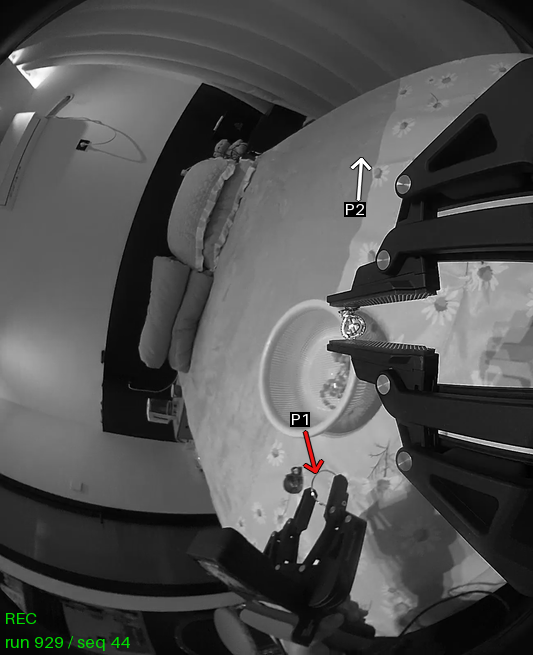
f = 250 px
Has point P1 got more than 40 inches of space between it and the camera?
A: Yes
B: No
B: No

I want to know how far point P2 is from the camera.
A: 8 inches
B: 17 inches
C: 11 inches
B: 17 inches

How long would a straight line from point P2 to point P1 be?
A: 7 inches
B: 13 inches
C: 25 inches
C: 25 inches

